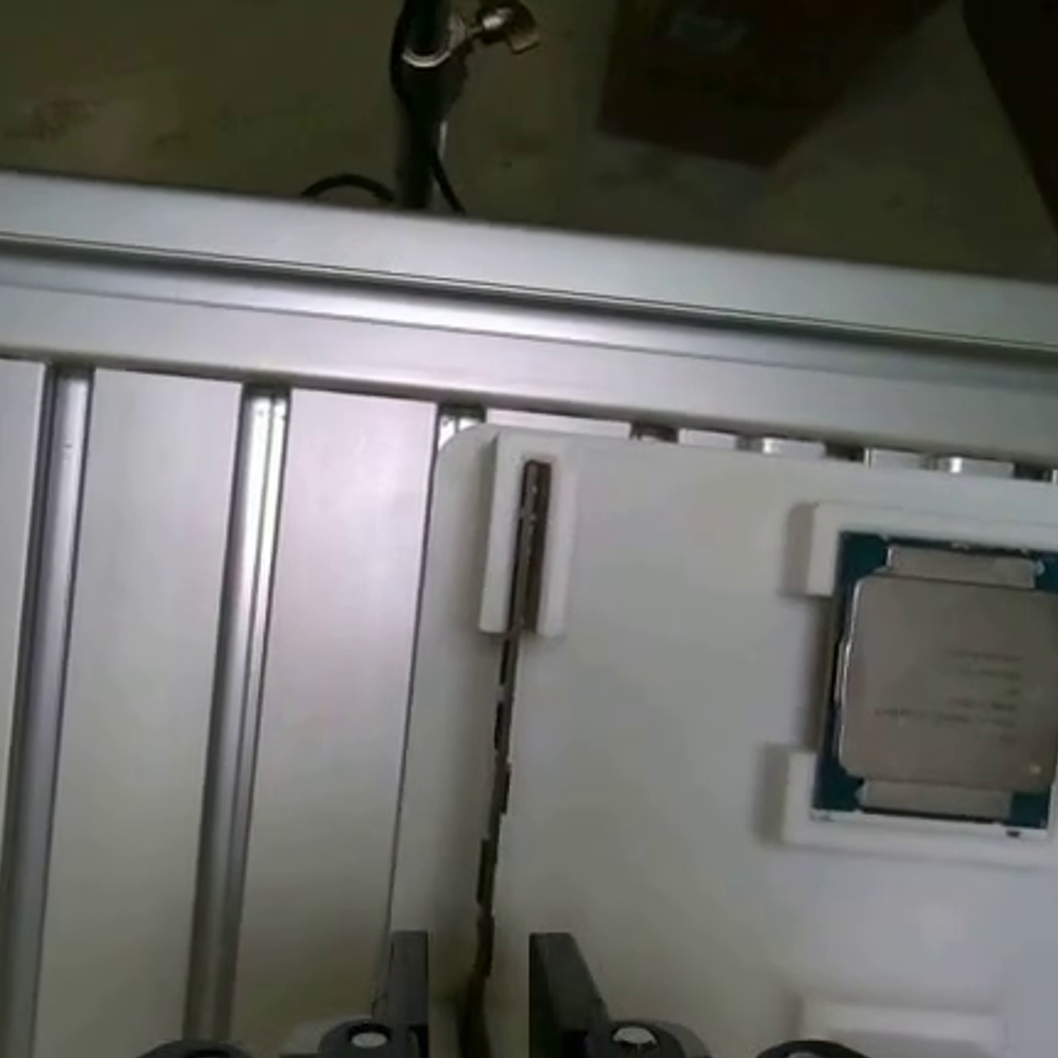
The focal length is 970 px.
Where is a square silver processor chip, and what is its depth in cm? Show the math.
Pixel: (948, 668)
Endpoints: (944, 782), (961, 581)
Span in the image = sqrt((961 - 944)^2 + (782 - 581)^2) = 202 px
True span: about 3.8 cm
Depth = focal length * true span / span in the image = 970 * 3.8 / 202 = 18.2 cm
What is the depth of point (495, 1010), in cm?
18.8
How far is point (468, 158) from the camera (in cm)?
104.5
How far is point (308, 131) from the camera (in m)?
1.049
